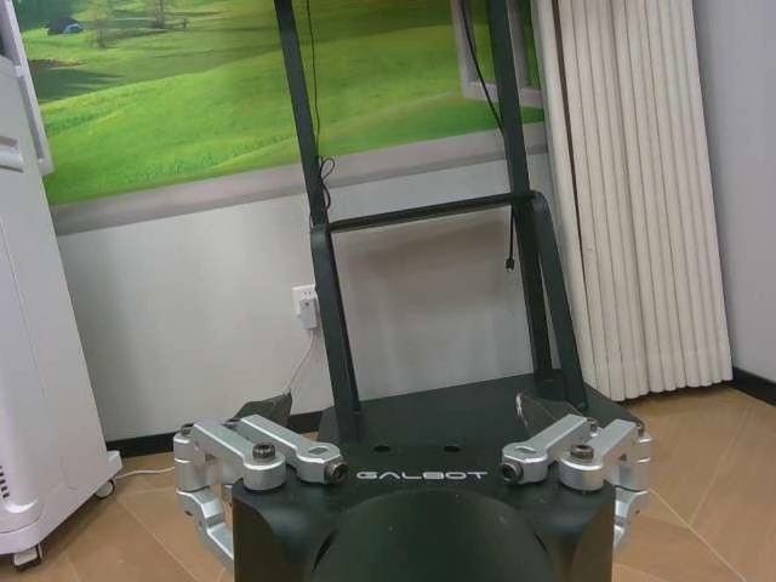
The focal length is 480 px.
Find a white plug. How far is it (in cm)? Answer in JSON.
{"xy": [306, 297], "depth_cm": 136.3}
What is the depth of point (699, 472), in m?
0.914
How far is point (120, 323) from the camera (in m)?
1.386
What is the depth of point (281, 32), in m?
1.149
